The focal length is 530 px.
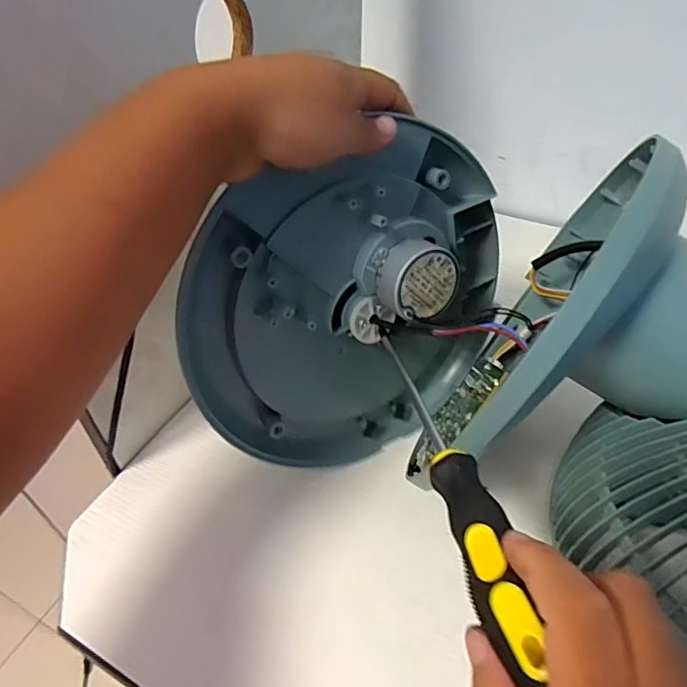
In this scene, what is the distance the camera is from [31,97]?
10.16 inches

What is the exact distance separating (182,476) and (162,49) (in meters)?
0.293

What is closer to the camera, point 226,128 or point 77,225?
point 77,225

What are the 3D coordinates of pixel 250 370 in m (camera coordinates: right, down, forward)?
(-0.058, 0.017, 0.330)

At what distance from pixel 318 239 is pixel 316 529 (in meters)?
0.202

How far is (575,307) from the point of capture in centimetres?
21.8

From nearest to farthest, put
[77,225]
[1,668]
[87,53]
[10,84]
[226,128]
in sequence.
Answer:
[77,225] < [226,128] < [10,84] < [87,53] < [1,668]

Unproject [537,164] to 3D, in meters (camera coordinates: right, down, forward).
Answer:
(0.232, -0.215, 0.632)

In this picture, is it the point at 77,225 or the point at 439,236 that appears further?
the point at 439,236

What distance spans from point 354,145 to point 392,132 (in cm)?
3.0

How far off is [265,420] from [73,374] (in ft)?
0.535

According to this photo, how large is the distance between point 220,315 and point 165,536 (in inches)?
6.56

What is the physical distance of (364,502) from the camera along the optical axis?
383 mm

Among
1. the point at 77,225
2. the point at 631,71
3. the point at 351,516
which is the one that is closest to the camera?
the point at 77,225

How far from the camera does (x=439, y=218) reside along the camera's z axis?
351 mm

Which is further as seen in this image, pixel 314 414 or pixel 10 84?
pixel 314 414

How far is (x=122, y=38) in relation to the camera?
29.2 centimetres

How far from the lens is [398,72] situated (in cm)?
58.3

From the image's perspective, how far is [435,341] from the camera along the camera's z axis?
40.0 centimetres

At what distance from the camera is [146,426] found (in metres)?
0.420

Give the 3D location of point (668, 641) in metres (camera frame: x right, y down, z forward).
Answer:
(0.100, 0.091, 0.162)

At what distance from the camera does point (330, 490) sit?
1.276 feet
